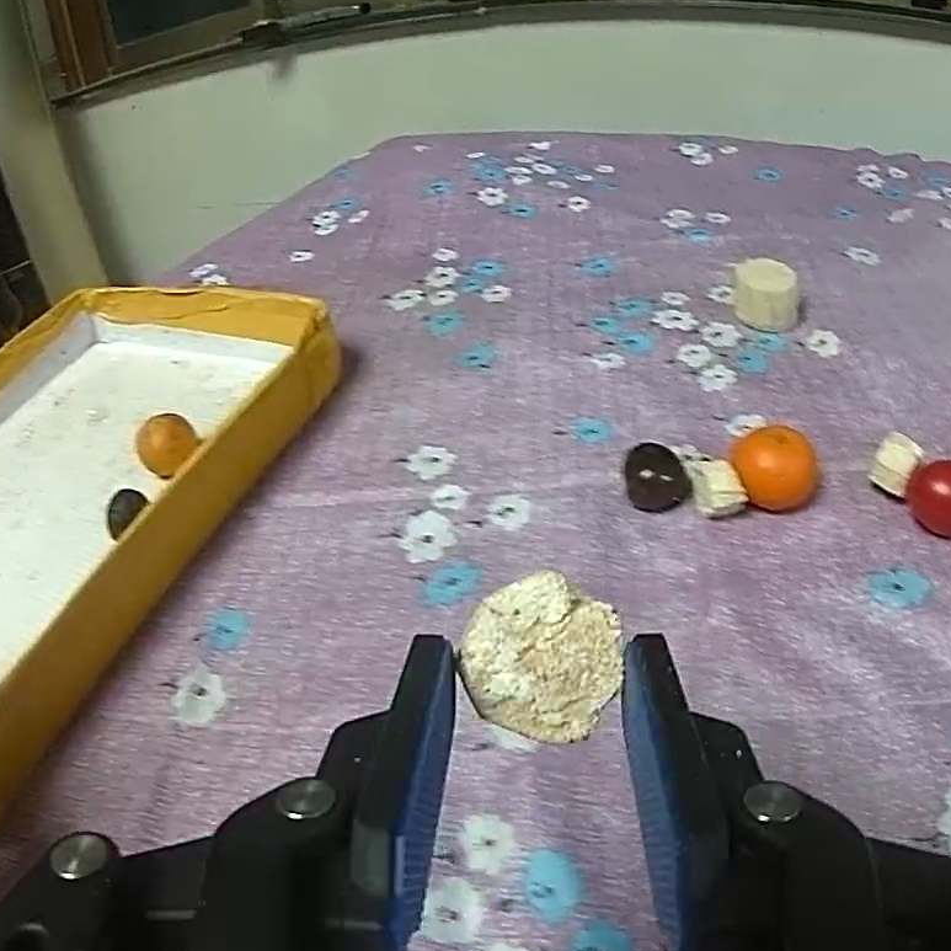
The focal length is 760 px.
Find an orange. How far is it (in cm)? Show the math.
Pixel: (776, 465)
Edges: (758, 428), (799, 508)
Span in the image = sqrt((799 - 758)**2 + (508 - 428)**2) = 90 px
Physical span ~ 3.4 cm
Depth = focal length * physical span / span in the image = 760 * 3.4 / 90 = 28.7 cm
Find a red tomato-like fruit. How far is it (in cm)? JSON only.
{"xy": [947, 493], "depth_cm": 25.3}
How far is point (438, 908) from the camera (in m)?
0.181
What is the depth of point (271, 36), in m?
1.325
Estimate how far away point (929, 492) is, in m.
0.257
